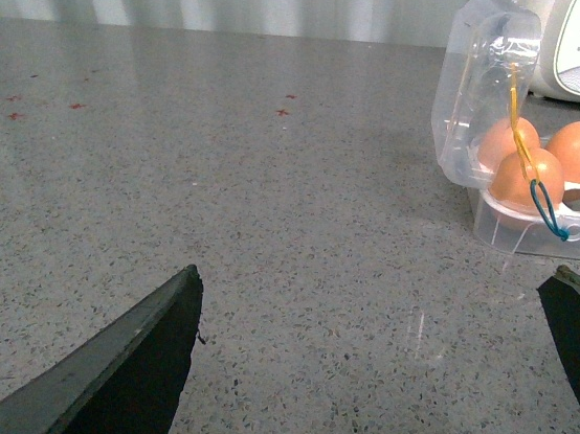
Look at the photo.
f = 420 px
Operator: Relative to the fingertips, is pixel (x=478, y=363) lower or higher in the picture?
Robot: lower
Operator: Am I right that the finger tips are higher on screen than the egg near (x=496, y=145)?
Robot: no
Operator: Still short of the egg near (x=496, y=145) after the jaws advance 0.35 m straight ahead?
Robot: no
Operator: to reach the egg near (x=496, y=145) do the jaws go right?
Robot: yes
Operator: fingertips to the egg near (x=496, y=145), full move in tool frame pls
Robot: 0.097 m right, 0.039 m down, 0.173 m forward
